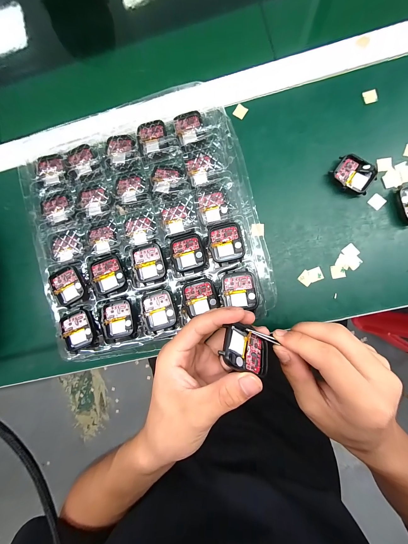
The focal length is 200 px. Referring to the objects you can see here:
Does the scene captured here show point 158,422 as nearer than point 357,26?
Yes

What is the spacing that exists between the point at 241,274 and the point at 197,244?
6.2 centimetres

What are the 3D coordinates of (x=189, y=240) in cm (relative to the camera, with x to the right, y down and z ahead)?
(-1.7, -3.7, 23.9)

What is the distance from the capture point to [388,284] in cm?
23.6

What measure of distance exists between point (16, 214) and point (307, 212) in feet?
1.326

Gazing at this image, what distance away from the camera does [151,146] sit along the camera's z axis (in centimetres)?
25.6

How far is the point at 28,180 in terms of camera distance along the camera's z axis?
0.851 ft

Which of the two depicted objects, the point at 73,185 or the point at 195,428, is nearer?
the point at 195,428

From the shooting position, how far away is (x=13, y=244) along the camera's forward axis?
0.283m

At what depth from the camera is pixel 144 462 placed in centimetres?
17.7

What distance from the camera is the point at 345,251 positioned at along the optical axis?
24.2 cm

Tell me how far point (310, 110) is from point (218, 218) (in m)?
0.180

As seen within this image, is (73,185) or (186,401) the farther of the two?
(73,185)

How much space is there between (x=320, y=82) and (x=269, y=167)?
0.424 feet

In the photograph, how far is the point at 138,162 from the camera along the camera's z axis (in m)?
0.254

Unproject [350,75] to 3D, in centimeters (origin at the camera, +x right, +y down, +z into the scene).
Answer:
(18.4, -24.6, 25.2)

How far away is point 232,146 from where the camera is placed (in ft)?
0.756

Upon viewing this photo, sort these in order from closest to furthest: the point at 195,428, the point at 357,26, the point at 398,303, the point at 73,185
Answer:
the point at 195,428 → the point at 398,303 → the point at 73,185 → the point at 357,26

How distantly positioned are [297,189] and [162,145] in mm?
179

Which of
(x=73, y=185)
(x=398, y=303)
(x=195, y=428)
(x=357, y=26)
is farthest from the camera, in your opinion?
(x=357, y=26)

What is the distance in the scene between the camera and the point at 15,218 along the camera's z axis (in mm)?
291

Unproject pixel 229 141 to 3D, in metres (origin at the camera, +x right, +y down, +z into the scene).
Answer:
(0.030, -0.151, 0.232)

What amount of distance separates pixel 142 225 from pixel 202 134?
136 mm
